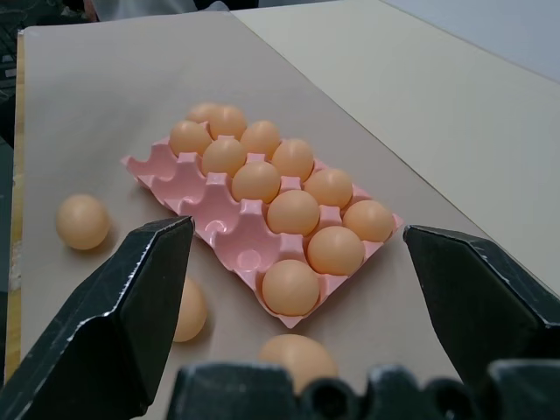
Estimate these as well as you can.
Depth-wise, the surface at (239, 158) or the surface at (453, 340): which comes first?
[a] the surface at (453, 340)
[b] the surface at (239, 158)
[a]
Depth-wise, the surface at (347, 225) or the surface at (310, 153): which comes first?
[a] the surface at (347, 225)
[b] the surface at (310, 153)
[a]
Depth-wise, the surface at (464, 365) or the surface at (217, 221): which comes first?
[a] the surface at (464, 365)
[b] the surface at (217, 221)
[a]
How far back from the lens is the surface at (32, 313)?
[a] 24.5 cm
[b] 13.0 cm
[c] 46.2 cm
[a]
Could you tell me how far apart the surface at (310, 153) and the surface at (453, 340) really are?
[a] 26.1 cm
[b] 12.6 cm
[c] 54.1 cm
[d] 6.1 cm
[a]
